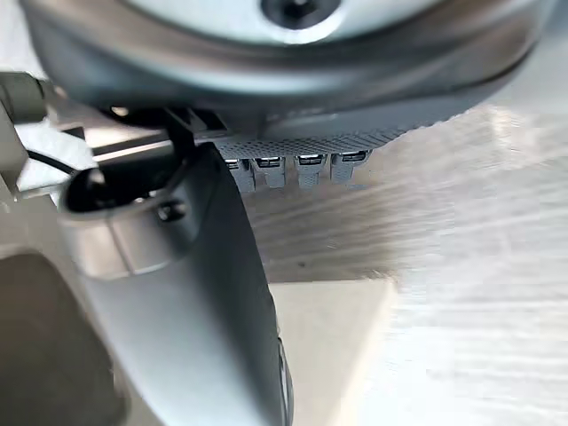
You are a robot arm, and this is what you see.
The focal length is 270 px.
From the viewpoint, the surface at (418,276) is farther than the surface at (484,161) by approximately 130 millimetres.
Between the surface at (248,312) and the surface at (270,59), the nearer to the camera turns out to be the surface at (270,59).
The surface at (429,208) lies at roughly 552 millimetres from the camera.
